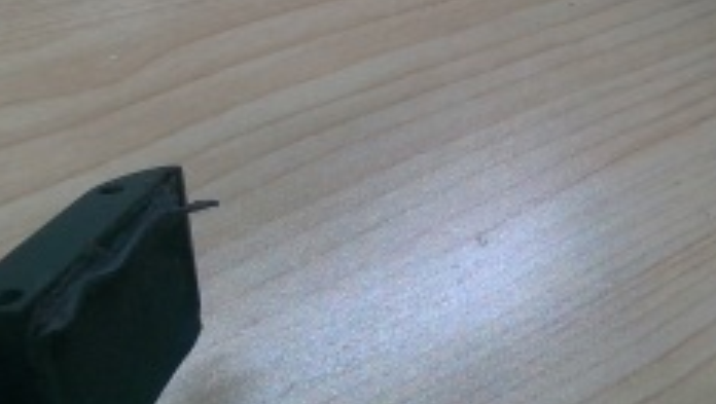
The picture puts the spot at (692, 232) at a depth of 5.8 inches.
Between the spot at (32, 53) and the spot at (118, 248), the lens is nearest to the spot at (118, 248).
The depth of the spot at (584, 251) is 5.6 inches.
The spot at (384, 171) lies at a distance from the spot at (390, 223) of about 0.5 inches.
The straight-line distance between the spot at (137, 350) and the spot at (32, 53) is 3.9 inches.
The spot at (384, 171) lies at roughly 5.9 inches from the camera.
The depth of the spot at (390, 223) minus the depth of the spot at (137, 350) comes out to 2.2 inches.
